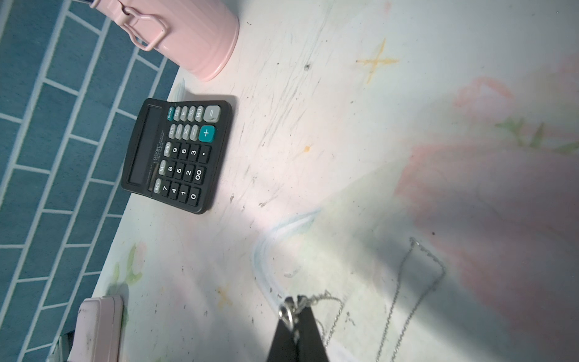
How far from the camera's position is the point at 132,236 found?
0.327 metres

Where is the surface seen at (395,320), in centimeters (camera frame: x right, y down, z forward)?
(5.9, 7.2, 11.3)

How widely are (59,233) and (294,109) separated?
47.2 cm

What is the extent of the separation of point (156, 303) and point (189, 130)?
199 millimetres

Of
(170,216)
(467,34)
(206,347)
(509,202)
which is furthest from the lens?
(170,216)

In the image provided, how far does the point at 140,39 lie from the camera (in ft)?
0.742

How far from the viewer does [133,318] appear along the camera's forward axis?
27.7 cm

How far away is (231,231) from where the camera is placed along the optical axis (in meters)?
0.202

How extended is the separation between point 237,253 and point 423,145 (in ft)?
0.546

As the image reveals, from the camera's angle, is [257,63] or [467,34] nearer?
[467,34]

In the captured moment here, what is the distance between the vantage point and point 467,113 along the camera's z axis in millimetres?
115

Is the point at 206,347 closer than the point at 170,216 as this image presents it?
Yes

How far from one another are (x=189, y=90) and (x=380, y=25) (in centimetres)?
26.5

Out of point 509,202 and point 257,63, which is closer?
point 509,202

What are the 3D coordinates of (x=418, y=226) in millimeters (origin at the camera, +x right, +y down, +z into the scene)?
(73, 24, 116)

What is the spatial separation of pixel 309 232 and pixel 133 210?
33.2 cm

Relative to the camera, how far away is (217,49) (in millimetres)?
251

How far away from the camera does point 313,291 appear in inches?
5.63

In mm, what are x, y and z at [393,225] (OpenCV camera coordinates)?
(62, 25, 124)

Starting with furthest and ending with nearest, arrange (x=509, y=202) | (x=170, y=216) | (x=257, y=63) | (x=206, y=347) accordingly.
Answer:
(x=170, y=216)
(x=257, y=63)
(x=206, y=347)
(x=509, y=202)

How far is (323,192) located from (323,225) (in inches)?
0.88

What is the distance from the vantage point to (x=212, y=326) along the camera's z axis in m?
0.191

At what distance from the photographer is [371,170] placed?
0.452 ft
